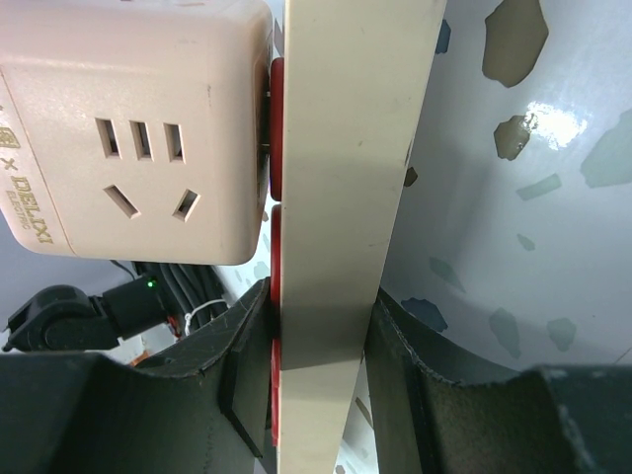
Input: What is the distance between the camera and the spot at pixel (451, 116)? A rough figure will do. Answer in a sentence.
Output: The depth of the spot at pixel (451, 116) is 0.10m.
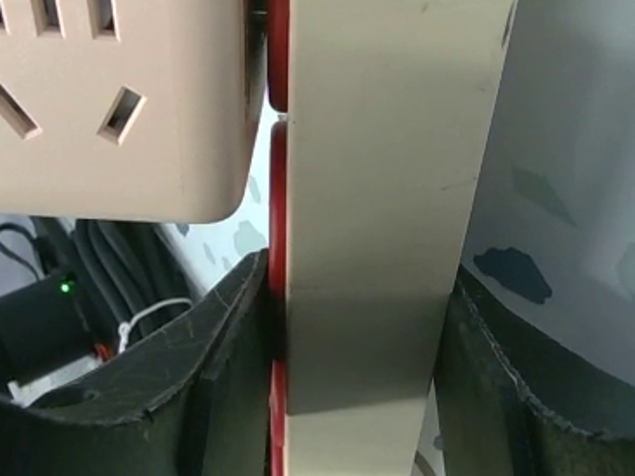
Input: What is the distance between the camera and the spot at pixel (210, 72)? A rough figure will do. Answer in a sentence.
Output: The depth of the spot at pixel (210, 72) is 0.08m.
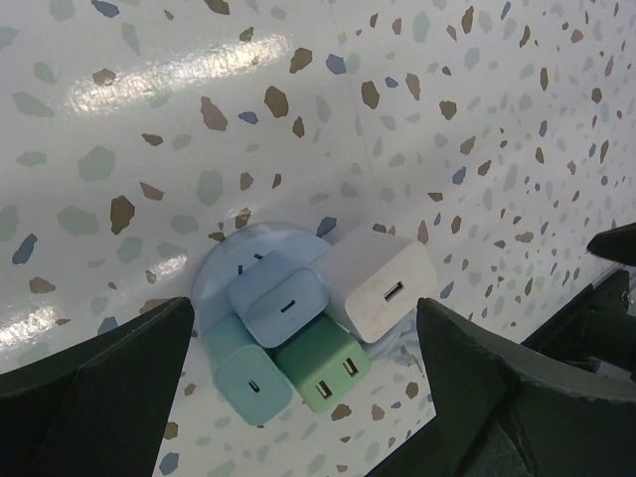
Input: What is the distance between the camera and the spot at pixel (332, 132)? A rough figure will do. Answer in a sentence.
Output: The depth of the spot at pixel (332, 132) is 0.26m.
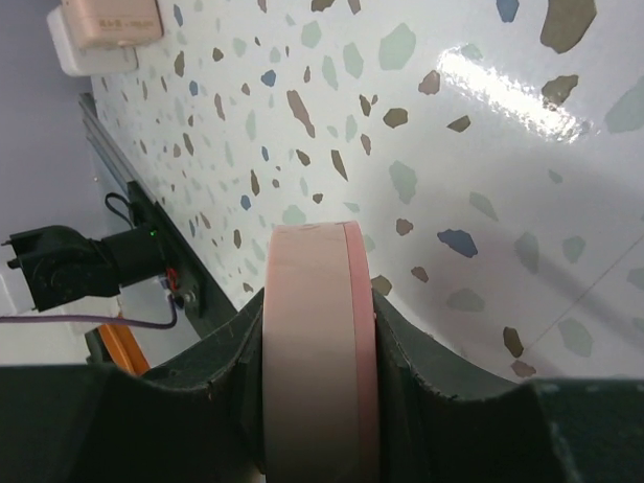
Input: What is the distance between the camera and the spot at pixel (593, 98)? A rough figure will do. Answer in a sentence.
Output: The depth of the spot at pixel (593, 98) is 0.12m.
